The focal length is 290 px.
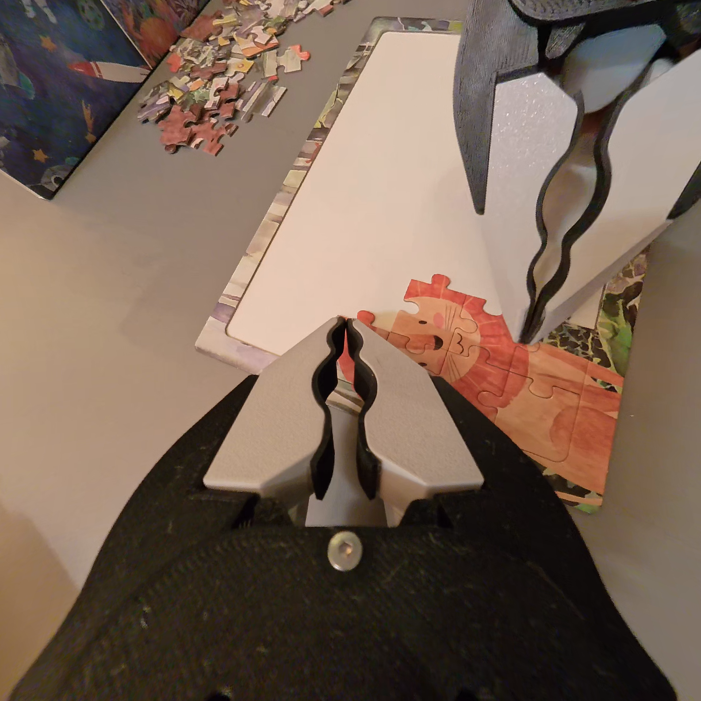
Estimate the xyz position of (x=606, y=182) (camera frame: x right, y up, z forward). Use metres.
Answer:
(0.086, 0.057, 0.099)

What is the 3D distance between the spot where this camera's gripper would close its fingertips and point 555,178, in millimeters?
150

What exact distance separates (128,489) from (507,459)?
7.28 inches

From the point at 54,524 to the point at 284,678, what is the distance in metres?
0.198

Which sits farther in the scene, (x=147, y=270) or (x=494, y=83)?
(x=147, y=270)

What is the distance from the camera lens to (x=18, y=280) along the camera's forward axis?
0.699 ft

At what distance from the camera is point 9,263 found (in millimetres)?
220

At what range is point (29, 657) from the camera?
14.0 centimetres

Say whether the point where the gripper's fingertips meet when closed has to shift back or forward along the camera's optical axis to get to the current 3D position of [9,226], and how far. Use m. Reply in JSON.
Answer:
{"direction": "forward", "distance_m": 0.079}

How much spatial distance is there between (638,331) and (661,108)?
0.098 m

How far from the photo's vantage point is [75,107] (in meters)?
0.228

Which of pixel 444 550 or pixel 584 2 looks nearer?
pixel 444 550

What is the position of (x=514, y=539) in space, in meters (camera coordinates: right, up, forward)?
(0.031, -0.036, 0.055)

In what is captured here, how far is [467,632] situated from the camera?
4.2 centimetres

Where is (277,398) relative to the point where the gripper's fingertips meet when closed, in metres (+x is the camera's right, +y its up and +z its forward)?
(-0.021, -0.028, -0.066)

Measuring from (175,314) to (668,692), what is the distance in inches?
8.74

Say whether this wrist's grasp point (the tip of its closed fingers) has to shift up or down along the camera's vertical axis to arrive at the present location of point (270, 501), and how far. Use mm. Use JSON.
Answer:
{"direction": "down", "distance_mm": 46}

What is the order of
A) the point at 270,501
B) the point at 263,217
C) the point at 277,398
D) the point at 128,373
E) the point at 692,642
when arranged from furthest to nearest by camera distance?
1. the point at 263,217
2. the point at 128,373
3. the point at 692,642
4. the point at 277,398
5. the point at 270,501

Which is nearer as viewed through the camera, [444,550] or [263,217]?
[444,550]

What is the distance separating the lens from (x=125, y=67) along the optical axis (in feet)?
0.809

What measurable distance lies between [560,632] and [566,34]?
5.62 inches

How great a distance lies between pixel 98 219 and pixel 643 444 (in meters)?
0.357

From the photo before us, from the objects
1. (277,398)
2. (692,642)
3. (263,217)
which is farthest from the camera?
(263,217)

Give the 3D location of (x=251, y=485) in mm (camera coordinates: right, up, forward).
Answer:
(-22, -29, 64)

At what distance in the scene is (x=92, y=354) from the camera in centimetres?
18.5

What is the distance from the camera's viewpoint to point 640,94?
8.5 cm

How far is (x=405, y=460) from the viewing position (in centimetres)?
6.9
